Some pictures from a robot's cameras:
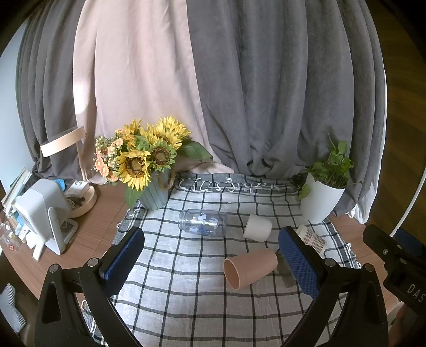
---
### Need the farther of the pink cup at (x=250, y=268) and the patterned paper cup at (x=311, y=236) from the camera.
patterned paper cup

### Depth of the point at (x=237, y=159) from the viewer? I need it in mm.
566

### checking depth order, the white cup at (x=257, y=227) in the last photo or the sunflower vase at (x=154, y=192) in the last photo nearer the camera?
white cup

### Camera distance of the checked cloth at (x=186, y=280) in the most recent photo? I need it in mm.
311

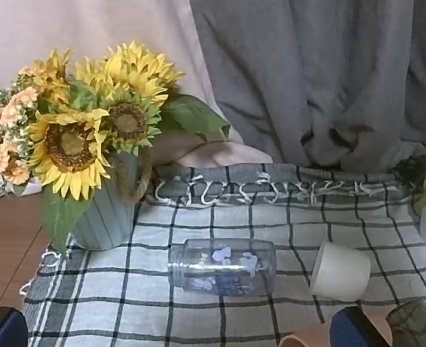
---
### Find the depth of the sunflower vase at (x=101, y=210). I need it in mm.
457

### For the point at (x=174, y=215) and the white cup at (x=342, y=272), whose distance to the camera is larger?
point at (x=174, y=215)

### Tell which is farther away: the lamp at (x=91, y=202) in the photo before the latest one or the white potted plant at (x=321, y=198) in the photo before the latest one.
lamp

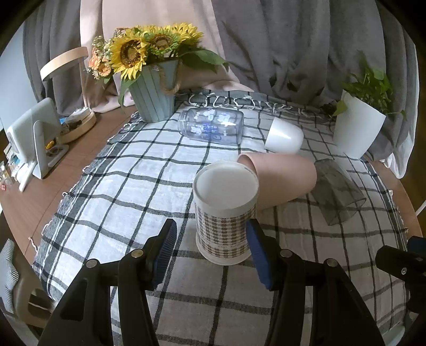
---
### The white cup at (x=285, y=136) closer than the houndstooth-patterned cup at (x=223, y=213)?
Nope.

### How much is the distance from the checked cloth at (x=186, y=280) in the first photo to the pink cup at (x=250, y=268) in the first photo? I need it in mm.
143

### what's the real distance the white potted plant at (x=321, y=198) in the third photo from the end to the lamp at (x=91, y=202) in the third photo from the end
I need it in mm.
764

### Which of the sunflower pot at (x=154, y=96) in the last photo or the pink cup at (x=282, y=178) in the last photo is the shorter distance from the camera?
pink cup

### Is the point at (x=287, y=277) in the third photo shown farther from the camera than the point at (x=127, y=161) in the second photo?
Nope.

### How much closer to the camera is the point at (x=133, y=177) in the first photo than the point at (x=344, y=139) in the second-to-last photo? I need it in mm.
250

